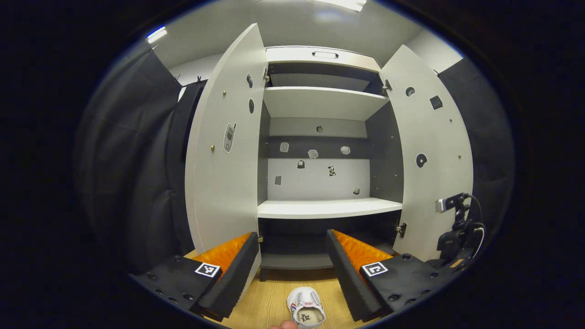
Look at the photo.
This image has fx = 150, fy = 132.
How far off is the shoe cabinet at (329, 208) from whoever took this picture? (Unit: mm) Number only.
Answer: 438
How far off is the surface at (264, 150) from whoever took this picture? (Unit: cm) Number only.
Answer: 56.8
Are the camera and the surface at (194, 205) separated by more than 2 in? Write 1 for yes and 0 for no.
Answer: 1
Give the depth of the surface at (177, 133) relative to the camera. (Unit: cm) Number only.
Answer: 78.1
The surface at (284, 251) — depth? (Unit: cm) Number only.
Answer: 48.9
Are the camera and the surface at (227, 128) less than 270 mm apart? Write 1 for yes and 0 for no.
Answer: 1
